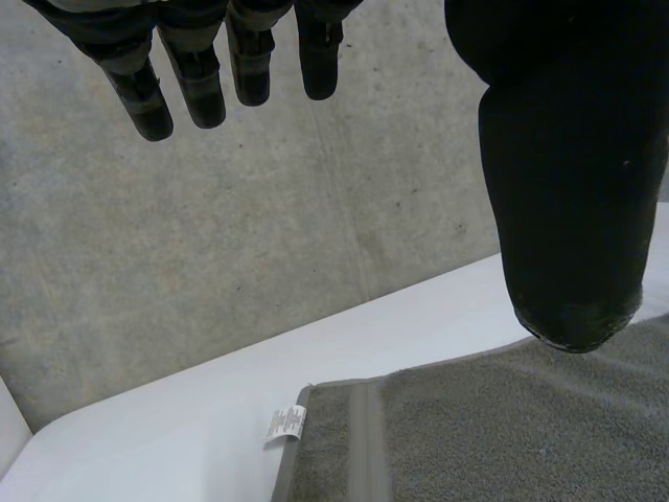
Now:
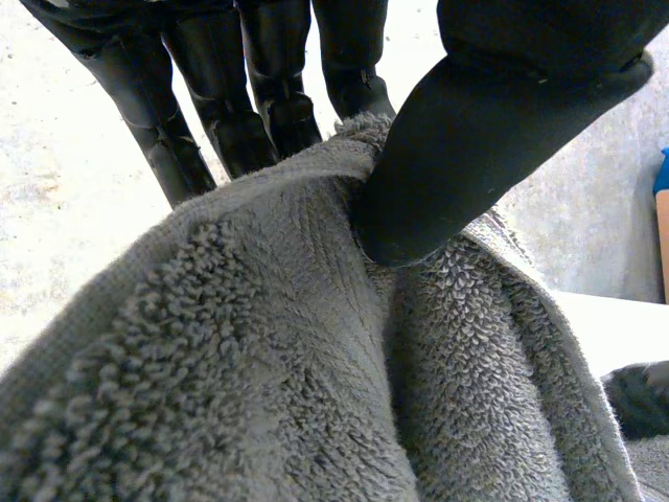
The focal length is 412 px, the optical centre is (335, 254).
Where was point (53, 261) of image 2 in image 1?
[156, 180]
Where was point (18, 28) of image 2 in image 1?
out of view
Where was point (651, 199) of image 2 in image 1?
out of view
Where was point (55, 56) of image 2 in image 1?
out of view
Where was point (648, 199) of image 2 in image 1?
out of view
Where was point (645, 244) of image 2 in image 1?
out of view
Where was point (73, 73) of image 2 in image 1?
out of view
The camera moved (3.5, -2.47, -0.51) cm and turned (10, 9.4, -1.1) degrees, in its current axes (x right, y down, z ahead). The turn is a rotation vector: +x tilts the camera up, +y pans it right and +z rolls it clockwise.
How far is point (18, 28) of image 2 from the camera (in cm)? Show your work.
Match in image 1: out of view, so can't triangulate
Estimated depth ≈ 55.2 cm
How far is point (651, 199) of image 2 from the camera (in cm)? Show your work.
Match in image 1: out of view, so can't triangulate
Estimated depth ≈ 131.5 cm
